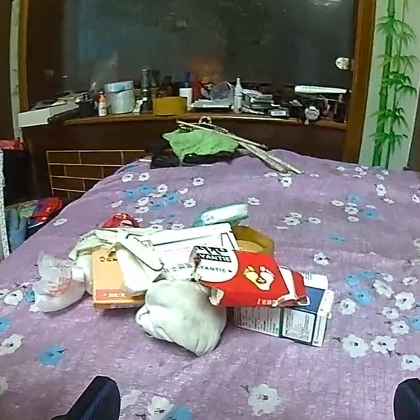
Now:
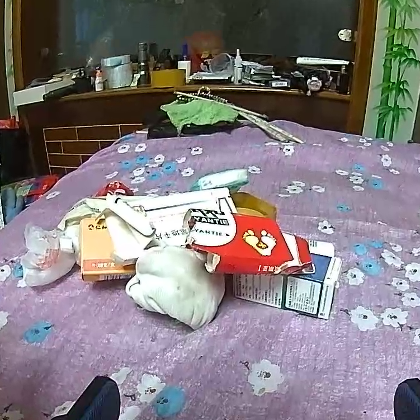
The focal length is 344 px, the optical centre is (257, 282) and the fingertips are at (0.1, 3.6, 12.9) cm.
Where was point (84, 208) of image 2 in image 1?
[94, 239]
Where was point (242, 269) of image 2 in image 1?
[243, 303]
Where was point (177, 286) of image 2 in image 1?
[183, 316]
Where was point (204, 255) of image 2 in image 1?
[209, 290]
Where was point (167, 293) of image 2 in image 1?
[175, 323]
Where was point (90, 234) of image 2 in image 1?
[101, 265]
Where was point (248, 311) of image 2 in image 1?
[248, 339]
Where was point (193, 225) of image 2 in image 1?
[199, 261]
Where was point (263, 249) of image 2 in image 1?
[262, 284]
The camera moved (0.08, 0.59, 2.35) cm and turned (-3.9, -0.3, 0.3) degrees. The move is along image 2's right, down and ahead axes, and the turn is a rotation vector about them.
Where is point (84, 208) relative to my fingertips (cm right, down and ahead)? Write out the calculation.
Match in image 1: (94, 239)
Lens distortion: too large to triangulate
Depth ≈ 28.3 cm
Right of the camera ≈ -16.0 cm
Down from the camera ≈ -6.8 cm
Offset = (right, down, depth) − fingertips = (-16.0, -6.8, 28.3) − (0.1, 3.6, 12.9) = (-16.1, -10.4, 15.4) cm
If I closed now, would that point be between the fingertips? no
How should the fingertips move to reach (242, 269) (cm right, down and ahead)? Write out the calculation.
Match in image 1: (243, 303)
Lens distortion: too large to triangulate
Depth ≈ 20.9 cm
Right of the camera = (x − centre x) × depth ÷ focal length = (242 − 257) × 20.9 ÷ 344 = -0.9 cm
Down from the camera = (y − centre y) × depth ÷ focal length = (269 − 282) × 20.9 ÷ 344 = -0.8 cm
Offset = (right, down, depth) − fingertips = (-0.9, -0.8, 20.9) − (0.1, 3.6, 12.9) = (-1.0, -4.4, 8.0) cm
If I closed now, would that point be between the fingertips? no
